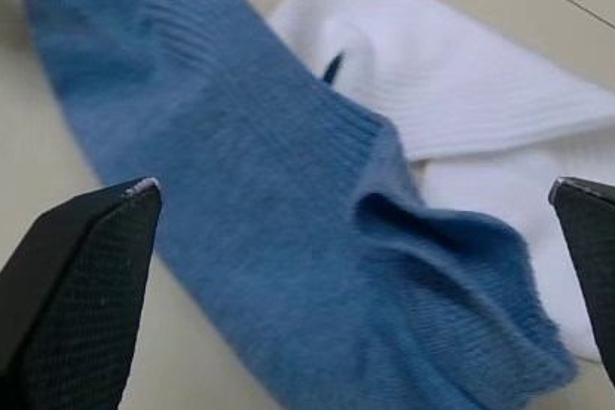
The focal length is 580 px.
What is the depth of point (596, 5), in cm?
25.5
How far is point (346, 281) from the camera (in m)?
0.156
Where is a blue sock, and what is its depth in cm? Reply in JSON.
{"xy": [386, 314], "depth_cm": 15.1}
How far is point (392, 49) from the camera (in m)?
0.212
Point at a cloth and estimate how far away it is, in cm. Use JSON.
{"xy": [495, 124], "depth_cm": 19.2}
